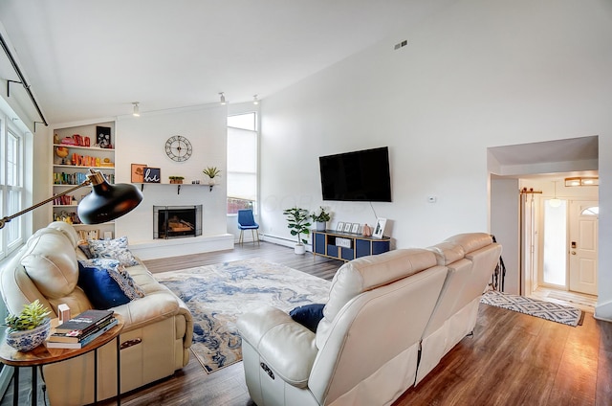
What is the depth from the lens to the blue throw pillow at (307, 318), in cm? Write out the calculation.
Edge pixels: (288, 314), (323, 314)
Actual span across the line of sight ≈ 21.8 cm
Span in the image = 323 − 288 = 35 px
Focal length ≈ 290 px
Distance = focal length × actual span ÷ span in the image = 290 × 21.8 ÷ 35 = 180.6 cm
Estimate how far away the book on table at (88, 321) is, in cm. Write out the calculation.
Edge pixels: (55, 332), (113, 312)
Actual span across the line of sight ≈ 30.6 cm
Span in the image = √((113 − 55)² + (332 − 312)²) = 61 px
Distance = focal length × actual span ÷ span in the image = 290 × 30.6 ÷ 61 = 145.5 cm
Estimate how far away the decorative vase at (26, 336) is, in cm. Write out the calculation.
Edge pixels: (5, 341), (50, 330)
Actual span across the line of sight ≈ 19.8 cm
Span in the image = √((50 − 5)² + (341 − 330)²) = 46 px
Distance = focal length × actual span ÷ span in the image = 290 × 19.8 ÷ 46 = 124.8 cm
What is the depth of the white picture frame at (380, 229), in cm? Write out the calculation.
Edge pixels: (383, 217), (376, 238)
Actual span across the line of sight ≈ 37.6 cm
Span in the image = √((383 − 376)² + (238 − 217)²) = 22 px
Distance = focal length × actual span ÷ span in the image = 290 × 37.6 ÷ 22 = 495.6 cm
